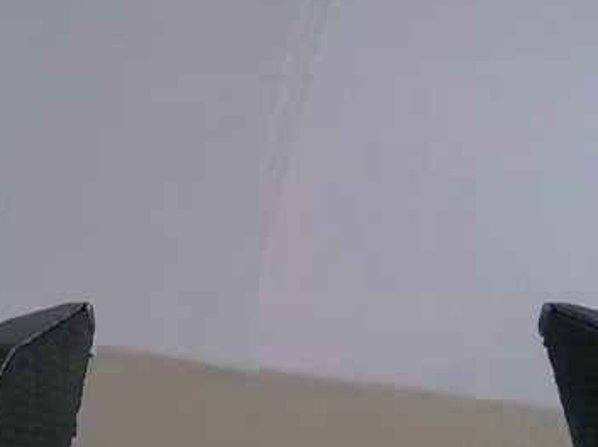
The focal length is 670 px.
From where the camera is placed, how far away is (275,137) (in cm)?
61.2

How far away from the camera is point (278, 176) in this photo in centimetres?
62.3

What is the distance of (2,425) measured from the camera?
68 millimetres

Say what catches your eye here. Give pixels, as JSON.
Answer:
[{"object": "wall", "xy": [226, 78]}]

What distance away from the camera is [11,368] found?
0.235 ft

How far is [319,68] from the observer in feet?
1.986

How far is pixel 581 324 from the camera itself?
0.096 m

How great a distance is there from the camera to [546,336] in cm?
10.8

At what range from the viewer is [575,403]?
0.097 m
